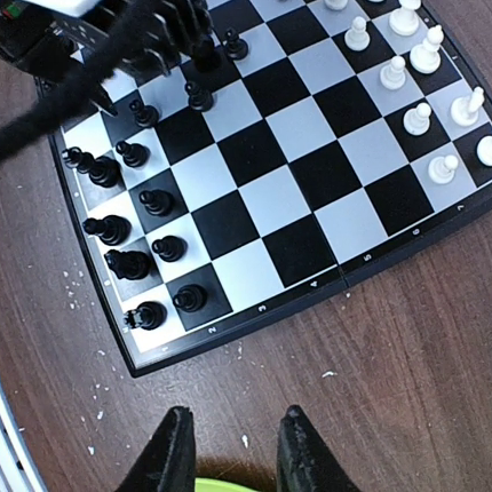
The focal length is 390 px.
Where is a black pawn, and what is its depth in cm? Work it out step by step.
Pixel: (171, 246)
Edges: (152, 248), (184, 248)
Span in pixels = 184 - 152 = 32 px
Actual span: about 1.9 cm
Distance = focal length * actual span / span in pixels = 390 * 1.9 / 32 = 23.2 cm
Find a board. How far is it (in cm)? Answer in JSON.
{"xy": [300, 185], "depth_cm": 21.7}
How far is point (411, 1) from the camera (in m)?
0.19
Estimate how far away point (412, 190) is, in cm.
20.3
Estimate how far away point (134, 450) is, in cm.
23.2
